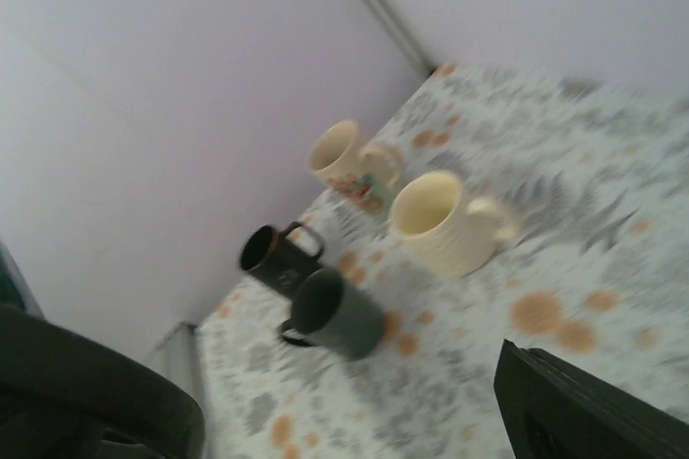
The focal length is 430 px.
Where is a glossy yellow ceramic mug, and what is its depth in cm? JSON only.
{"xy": [450, 226], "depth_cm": 44.0}
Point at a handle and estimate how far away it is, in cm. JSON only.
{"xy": [484, 206], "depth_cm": 42.8}
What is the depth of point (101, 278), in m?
0.824
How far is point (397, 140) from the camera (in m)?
0.737
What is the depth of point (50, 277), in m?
0.792
